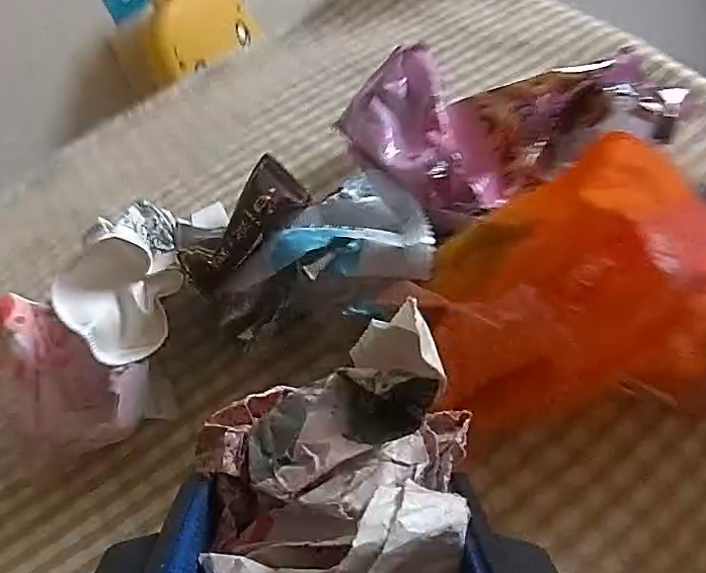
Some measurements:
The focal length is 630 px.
(1) In terms of distance from the camera, does pixel (128, 14) exceed pixel (130, 392)? Return a boolean.
Solution: true
(2) Where along the depth axis is pixel (476, 241), counting from the camera? Tell me briefly.
Solution: Close to 18.5 centimetres.
(3) what is distance of pixel (45, 194) to the camera
Tell me briefly.
Solution: 35.1 centimetres.
(4) At what distance from the camera does pixel (463, 313) appear? Tell me briefly.
Solution: Looks like 17.5 centimetres.
(5) Less than 30 centimetres from the camera: is that where pixel (491, 241) is? Return a boolean.
Solution: true
